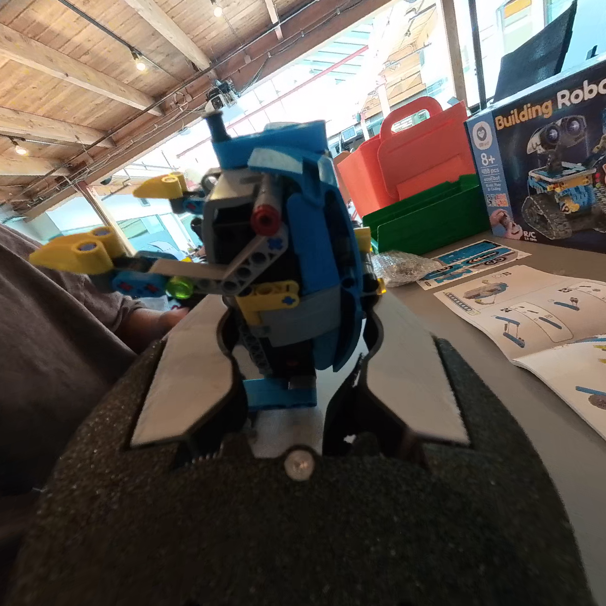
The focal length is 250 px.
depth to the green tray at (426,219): 0.547 m.
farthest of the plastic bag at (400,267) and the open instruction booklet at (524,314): The plastic bag.
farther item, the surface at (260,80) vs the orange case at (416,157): The surface at (260,80).
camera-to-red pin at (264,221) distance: 0.074 m.
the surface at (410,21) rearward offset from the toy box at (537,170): 4.162 m.
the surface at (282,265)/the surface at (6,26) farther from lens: The surface at (6,26).
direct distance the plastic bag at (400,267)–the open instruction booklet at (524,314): 0.221 m.
